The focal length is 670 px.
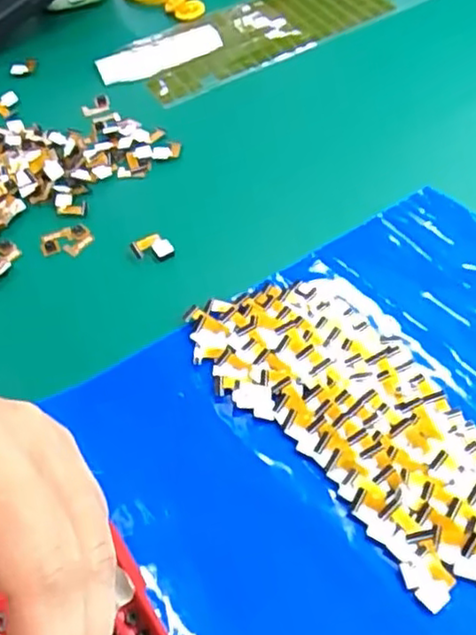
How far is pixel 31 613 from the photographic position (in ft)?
0.443

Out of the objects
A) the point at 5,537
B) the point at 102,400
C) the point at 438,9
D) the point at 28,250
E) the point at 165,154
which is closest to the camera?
the point at 5,537

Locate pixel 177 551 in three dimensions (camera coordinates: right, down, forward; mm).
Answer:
(-24, 91, 255)

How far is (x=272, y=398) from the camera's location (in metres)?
0.281

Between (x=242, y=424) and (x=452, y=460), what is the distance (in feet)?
0.268

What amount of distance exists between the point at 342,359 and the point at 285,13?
297 millimetres

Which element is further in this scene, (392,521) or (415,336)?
(415,336)

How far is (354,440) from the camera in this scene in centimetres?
26.6

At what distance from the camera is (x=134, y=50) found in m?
0.435

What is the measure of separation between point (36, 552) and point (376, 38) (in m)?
0.394

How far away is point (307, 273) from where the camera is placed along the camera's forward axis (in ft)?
1.064

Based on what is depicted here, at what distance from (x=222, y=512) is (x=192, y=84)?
0.908 ft

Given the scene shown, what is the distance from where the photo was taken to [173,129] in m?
0.398

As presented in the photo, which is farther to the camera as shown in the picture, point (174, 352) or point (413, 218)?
point (413, 218)

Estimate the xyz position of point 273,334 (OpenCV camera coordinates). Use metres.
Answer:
(0.015, 0.008, 0.298)

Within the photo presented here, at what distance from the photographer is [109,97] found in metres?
0.408

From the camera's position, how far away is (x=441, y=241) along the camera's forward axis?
13.03 inches

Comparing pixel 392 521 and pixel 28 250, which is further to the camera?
pixel 28 250

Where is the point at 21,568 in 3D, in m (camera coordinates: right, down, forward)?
(-0.046, 0.053, 0.136)

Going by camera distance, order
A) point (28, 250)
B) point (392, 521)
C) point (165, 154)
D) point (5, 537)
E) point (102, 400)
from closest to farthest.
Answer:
point (5, 537) → point (392, 521) → point (102, 400) → point (28, 250) → point (165, 154)

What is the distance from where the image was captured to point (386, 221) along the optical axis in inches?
13.31

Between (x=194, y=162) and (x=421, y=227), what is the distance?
0.133 metres

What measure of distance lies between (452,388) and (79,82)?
11.60 inches
